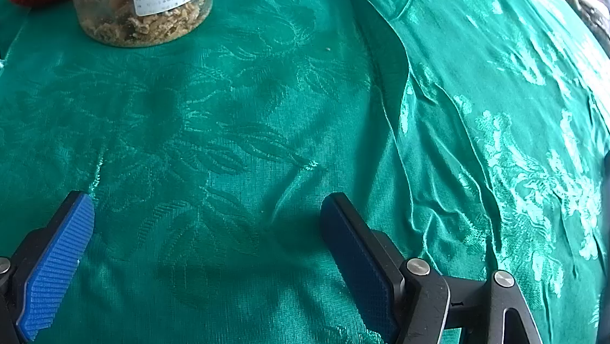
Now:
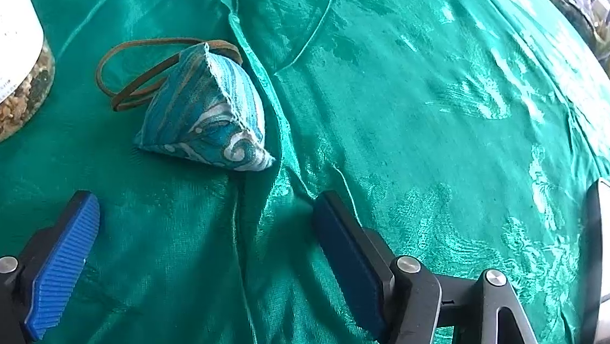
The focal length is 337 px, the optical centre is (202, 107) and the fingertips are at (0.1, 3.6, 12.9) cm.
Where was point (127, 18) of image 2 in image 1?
out of view
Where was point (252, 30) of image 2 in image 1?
out of view
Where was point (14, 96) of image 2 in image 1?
[192, 2]
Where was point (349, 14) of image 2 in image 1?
out of view
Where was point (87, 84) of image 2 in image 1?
[245, 7]
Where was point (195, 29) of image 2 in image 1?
out of view
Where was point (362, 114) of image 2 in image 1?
[448, 58]
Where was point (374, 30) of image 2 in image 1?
[448, 7]
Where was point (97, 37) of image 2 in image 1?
out of view
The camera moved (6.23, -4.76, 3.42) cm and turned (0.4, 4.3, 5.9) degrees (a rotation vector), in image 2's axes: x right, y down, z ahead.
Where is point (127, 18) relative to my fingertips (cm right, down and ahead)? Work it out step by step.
Same point in image 1: out of view, so can't triangulate
Estimated depth ≈ 19.1 cm
Right of the camera ≈ -4.4 cm
Down from the camera ≈ -5.2 cm
Offset = (right, down, depth) − fingertips = (-4.4, -5.2, 19.1) − (0.1, 3.6, 12.9) = (-4.5, -8.8, 6.2) cm
Between the fingers? no
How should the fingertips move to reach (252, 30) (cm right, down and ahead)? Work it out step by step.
Same point in image 1: out of view, so can't triangulate
Estimated depth ≈ 18.0 cm
Right of the camera ≈ 2.8 cm
Down from the camera ≈ -4.2 cm
Offset = (right, down, depth) − fingertips = (2.8, -4.2, 18.0) − (0.1, 3.6, 12.9) = (2.7, -7.8, 5.1) cm
Between the fingers? no
